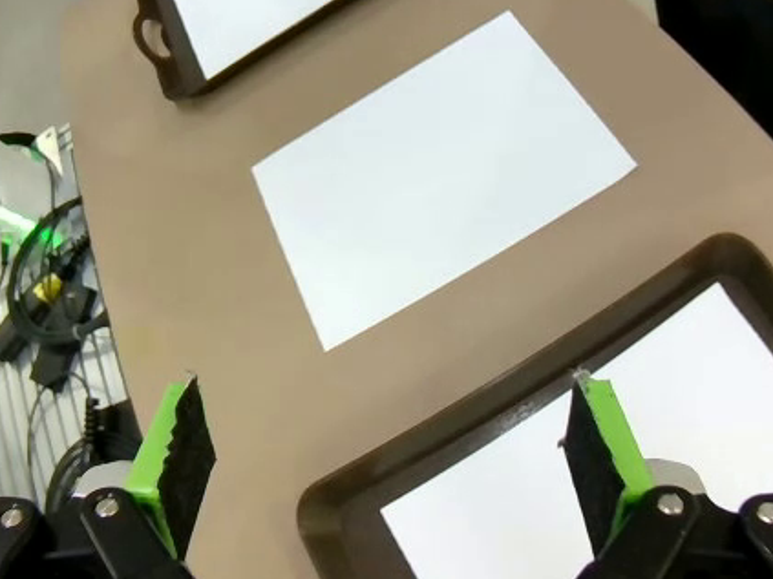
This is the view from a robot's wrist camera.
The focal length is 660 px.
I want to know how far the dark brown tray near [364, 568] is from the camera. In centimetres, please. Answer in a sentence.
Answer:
Along the camera's viewing axis, the dark brown tray near [364, 568] is 43.4 cm out.
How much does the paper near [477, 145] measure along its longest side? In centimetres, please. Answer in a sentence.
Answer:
At full length, the paper near [477, 145] measures close to 29.4 cm.
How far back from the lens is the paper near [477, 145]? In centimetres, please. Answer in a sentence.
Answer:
Looking through the camera, the paper near [477, 145] is about 56.6 cm away.
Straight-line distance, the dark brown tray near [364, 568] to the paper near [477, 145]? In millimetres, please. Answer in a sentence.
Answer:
The vector from the dark brown tray near [364, 568] to the paper near [477, 145] has a length of 360 mm.
